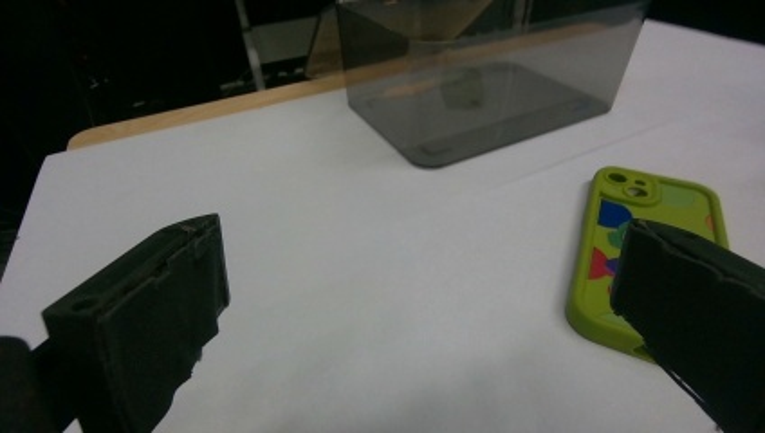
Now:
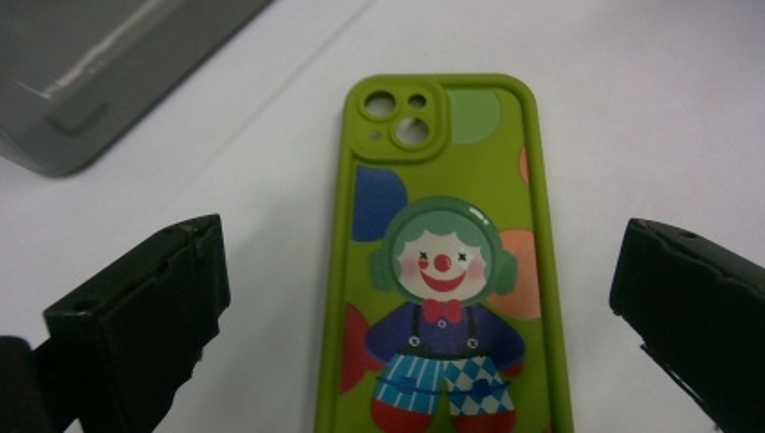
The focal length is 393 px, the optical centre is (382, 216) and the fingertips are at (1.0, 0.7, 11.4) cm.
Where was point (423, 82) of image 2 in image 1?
[645, 175]
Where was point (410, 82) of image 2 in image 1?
[637, 173]
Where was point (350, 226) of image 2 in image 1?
[597, 219]
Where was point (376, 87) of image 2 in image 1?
[615, 171]
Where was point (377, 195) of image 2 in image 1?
[613, 211]
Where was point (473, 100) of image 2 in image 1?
[676, 190]
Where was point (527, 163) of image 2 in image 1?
[712, 223]
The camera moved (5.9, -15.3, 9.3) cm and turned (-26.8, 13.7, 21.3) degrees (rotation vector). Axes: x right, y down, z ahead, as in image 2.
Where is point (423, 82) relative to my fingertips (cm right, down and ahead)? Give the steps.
Same point in image 1: (645, 175)
Lens distortion: small
Corrected for the turn = (645, 175) rotated by (26.8, -13.7, -21.3) degrees = (498, -107)
Parallax in y = -107 - 82 = -189 px
Pixels from centre = -107 - 216 = -323 px
Depth = (focal length * move down - pixels from centre * move ahead) / parallax = (393 * (-15.3) - (-323) * 9.3) / (-189) = (-6012.9 - (-3003.9)) / (-189) = -3009 / (-189) = 15.9 cm
Right of the camera = (x - centre x) * depth / focal length = (423 - 382) * 15.9 / 393 = 1.7 cm
Down from the camera = (y - centre y) * depth / focal length = (82 - 216) * 15.9 / 393 = -5.4 cm
From the fingertips = (right, down, depth) - fingertips = (1.7, -5.4, 15.9) - (1.0, 0.7, 11.4) = (0.7, -6.1, 4.5) cm
If I closed now, would that point be between the fingertips? no
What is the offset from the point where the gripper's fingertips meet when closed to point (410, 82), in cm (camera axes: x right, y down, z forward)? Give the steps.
Same point in image 1: (637, 173)
Lens distortion: small
Corrected for the turn = (637, 173) rotated by (26.8, -13.7, -21.3) degrees = (490, -107)
Parallax in y = -107 - 82 = -189 px
Pixels from centre = -107 - 216 = -323 px
Depth = (focal length * move down - pixels from centre * move ahead) / parallax = (393 * (-15.3) - (-323) * 9.3) / (-189) = (-6012.9 - (-3003.9)) / (-189) = -3009 / (-189) = 15.9 cm
Right of the camera = (x - centre x) * depth / focal length = (410 - 382) * 15.9 / 393 = 1.1 cm
Down from the camera = (y - centre y) * depth / focal length = (82 - 216) * 15.9 / 393 = -5.4 cm
From the fingertips = (right, down, depth) - fingertips = (1.1, -5.4, 15.9) - (1.0, 0.7, 11.4) = (0.1, -6.1, 4.5) cm
If I closed now, would that point be between the fingertips? no
